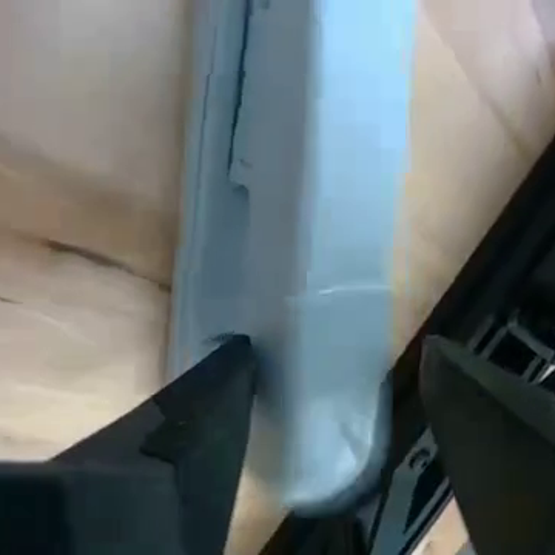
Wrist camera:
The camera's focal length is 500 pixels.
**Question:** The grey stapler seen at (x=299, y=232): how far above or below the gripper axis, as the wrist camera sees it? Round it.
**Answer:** To bring the jaws onto the grey stapler seen at (x=299, y=232) vertically in the wrist view, the gripper should travel 3 cm up.

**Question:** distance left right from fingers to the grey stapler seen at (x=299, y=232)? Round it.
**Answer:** In the left-right direction, the grey stapler seen at (x=299, y=232) is displaced from the claw by 1 cm to the left.

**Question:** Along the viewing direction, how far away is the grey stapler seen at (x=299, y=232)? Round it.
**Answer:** The distance from the camera to the grey stapler seen at (x=299, y=232) is 9 cm.

